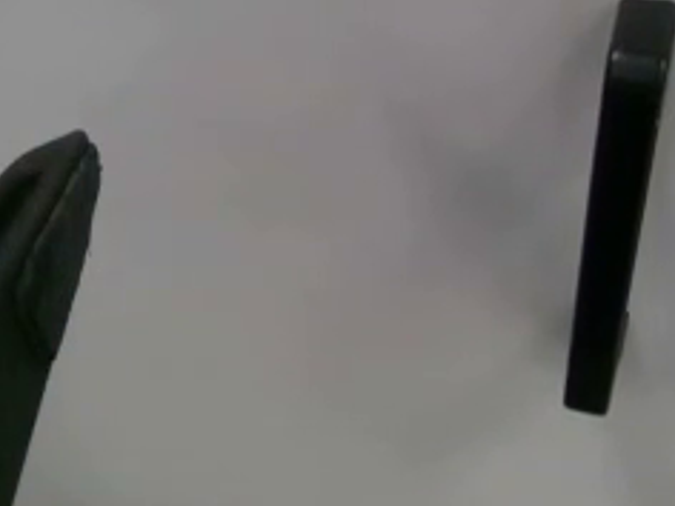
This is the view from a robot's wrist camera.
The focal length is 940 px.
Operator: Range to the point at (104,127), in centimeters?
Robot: 26 centimeters
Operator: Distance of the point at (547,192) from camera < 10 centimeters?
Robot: No
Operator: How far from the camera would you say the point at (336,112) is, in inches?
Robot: 9 inches
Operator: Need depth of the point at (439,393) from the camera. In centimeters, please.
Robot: 28 centimeters
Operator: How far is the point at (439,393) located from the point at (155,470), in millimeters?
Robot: 148 millimeters
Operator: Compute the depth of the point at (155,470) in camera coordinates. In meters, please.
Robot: 0.38 meters
